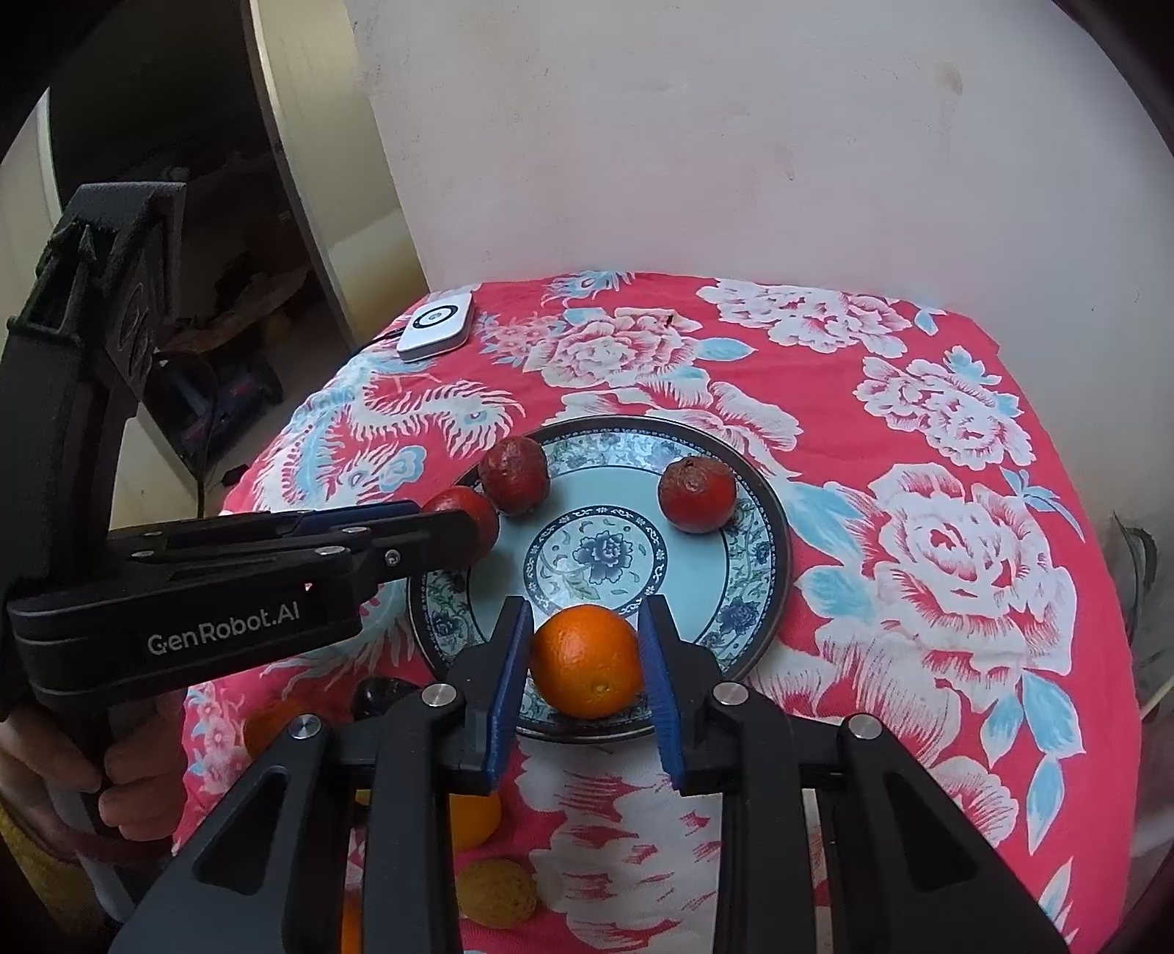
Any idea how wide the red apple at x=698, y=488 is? It's about 0.029 m across.
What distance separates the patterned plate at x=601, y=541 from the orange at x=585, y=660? That's roughly 0.075 m.
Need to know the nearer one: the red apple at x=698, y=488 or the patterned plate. The red apple is nearer the lens.
